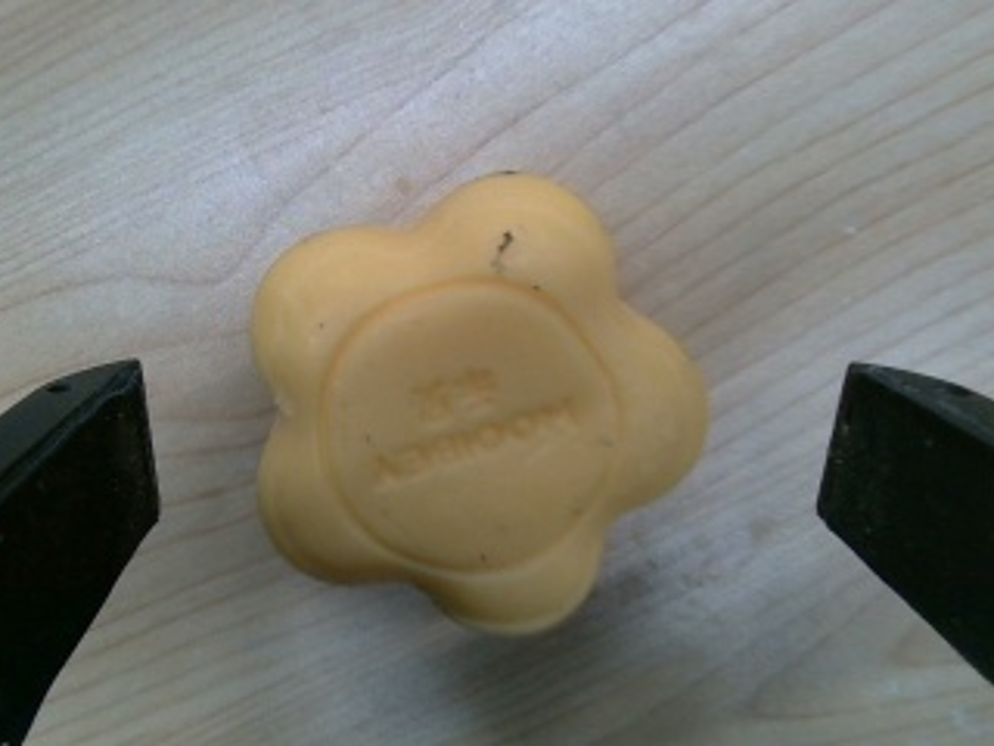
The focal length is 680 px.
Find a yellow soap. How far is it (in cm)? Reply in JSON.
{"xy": [492, 402], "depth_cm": 8.7}
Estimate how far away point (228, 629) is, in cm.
13.1
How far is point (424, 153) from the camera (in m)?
0.115
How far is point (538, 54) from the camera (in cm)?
11.2
